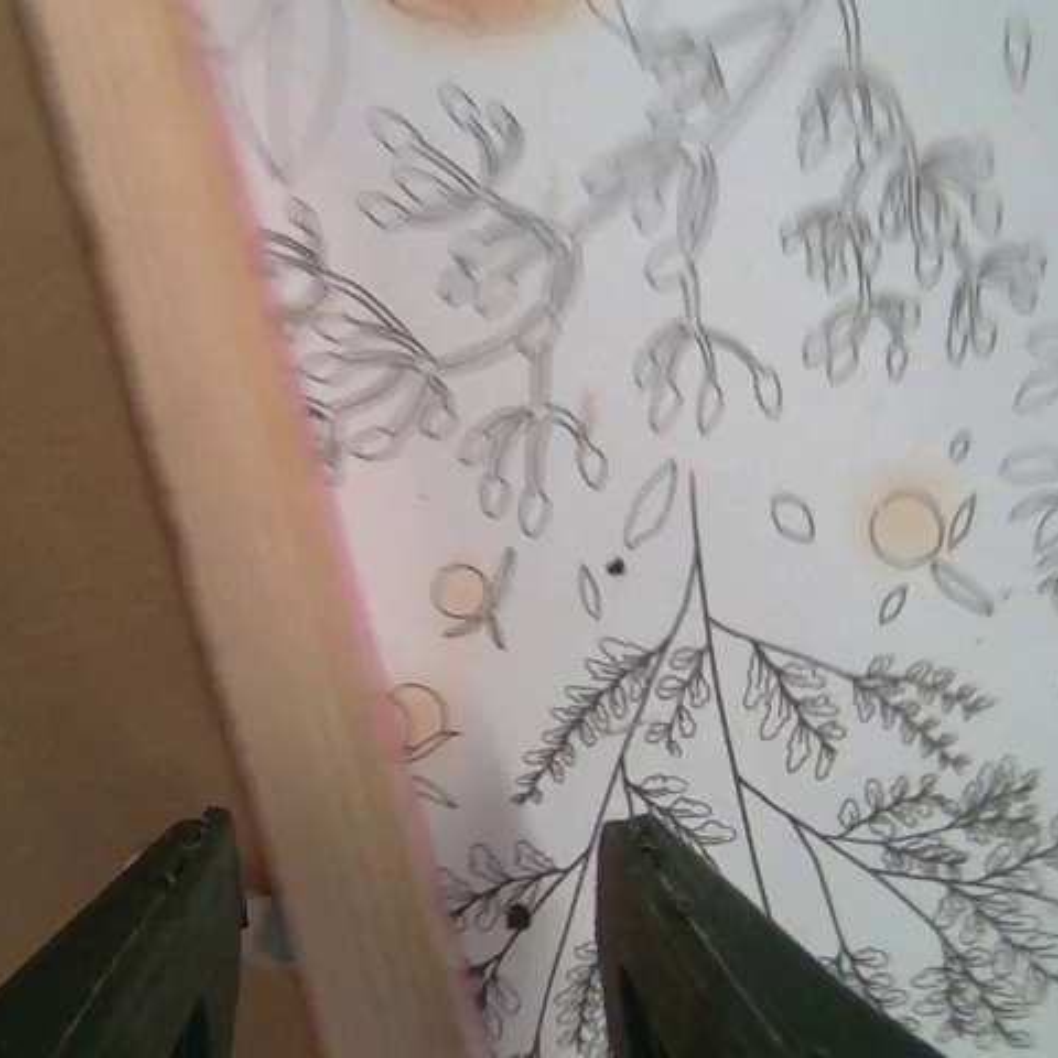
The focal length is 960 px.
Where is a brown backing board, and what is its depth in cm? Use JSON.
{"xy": [131, 89], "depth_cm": 10.5}
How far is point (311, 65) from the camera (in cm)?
11.9
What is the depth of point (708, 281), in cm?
11.7
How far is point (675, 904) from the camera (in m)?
0.070
